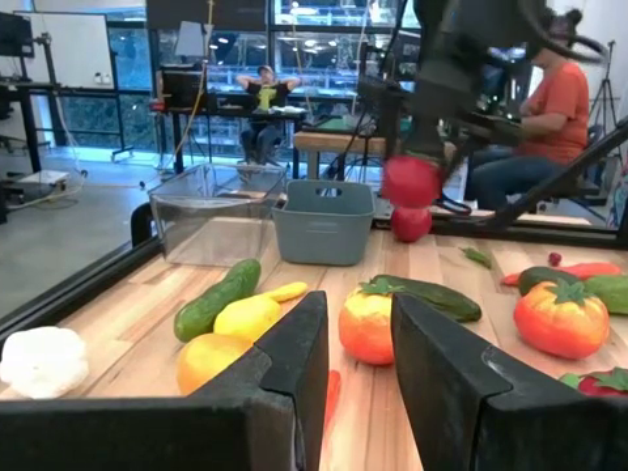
**Compare the depth of the point at (25, 33) and the point at (134, 101). Which is farther?**
point at (134, 101)

**I'd like the distance from the camera to the point at (35, 60). [feet]**
12.1

**What is the distance between the point at (517, 296) and the point at (35, 60), measured point to point? [feet]**
14.6

**What is the depth value of the point at (517, 296)? [feet]**
1.7

**I want to know how far the point at (223, 89) is from the point at (25, 33). [feet]**
5.2

**What's the depth of the point at (389, 244) in this frame? [feet]**
2.3

